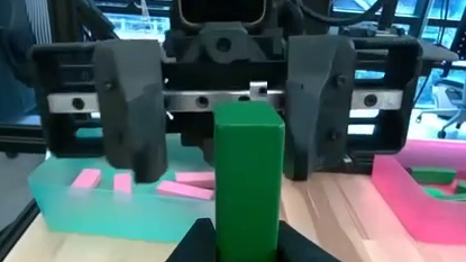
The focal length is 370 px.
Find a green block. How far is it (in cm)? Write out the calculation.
Location: (249, 134)
Opposite edges: (217, 238), (276, 238)
Apparent span = 276 - 217 = 59 px
Real span ≈ 1.3 cm
Distance from the camera = focal length · real span / apparent span = 370 · 1.3 / 59 = 8.2 cm
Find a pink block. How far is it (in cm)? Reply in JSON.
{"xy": [87, 173], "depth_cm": 50.7}
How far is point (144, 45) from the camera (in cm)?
14.2
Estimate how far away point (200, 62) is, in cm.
17.1
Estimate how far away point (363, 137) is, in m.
0.190
